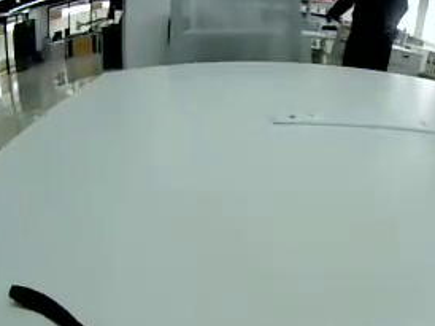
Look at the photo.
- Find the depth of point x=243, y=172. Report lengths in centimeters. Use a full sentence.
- The estimated depth of point x=243, y=172 from the camera is 34.5 centimeters.
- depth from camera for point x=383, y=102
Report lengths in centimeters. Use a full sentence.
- The camera is separated from point x=383, y=102 by 63.7 centimeters.
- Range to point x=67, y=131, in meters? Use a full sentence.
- In camera coordinates, point x=67, y=131 has a depth of 0.526 meters.
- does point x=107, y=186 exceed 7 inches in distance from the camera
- Yes
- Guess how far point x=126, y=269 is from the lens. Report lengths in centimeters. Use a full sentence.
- From the viewpoint of this photo, point x=126, y=269 is 22.5 centimeters away.
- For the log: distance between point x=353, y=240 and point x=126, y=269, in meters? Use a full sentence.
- A straight line from point x=353, y=240 to point x=126, y=269 would be 0.171 meters long.
